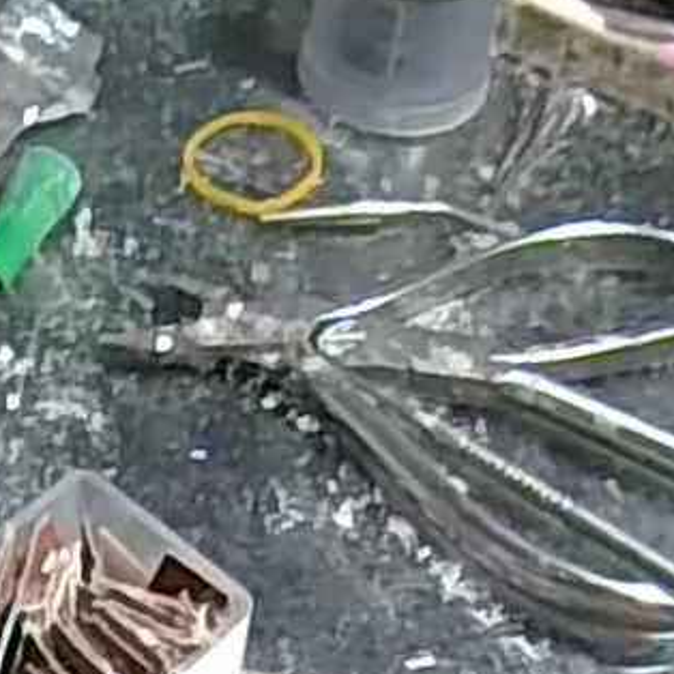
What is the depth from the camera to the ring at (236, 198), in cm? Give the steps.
Edges: (178, 166), (325, 166)
Physical span across the line of sight ≈ 3.3 cm
Apparent span = 325 - 178 = 147 px
Focal length ≈ 1520 px
Depth = focal length × physical span / apparent span = 1520 × 3.3 / 147 = 34.1 cm
